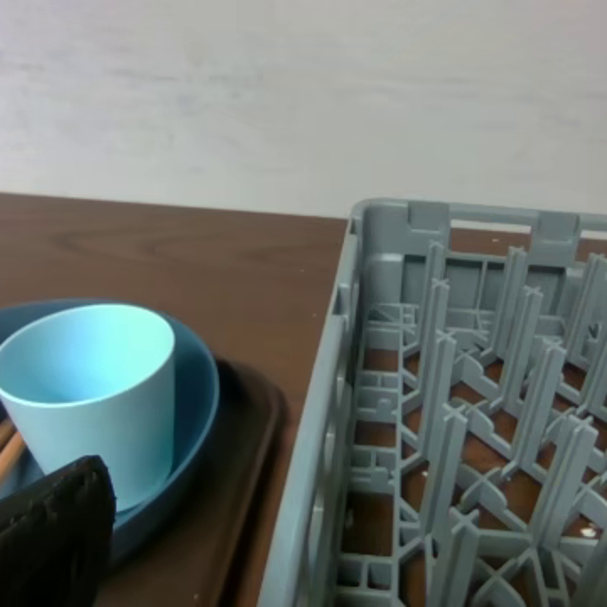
If you had to nudge the light blue cup located at x=80, y=370 out of the gripper's reach, which direction, right or left, in the camera frame would you nudge it?
Left.
After a pan to centre the light blue cup located at x=80, y=370 that goes twice as far as needed, on which side of centre does the light blue cup located at x=80, y=370 end up, right or left?
Right.
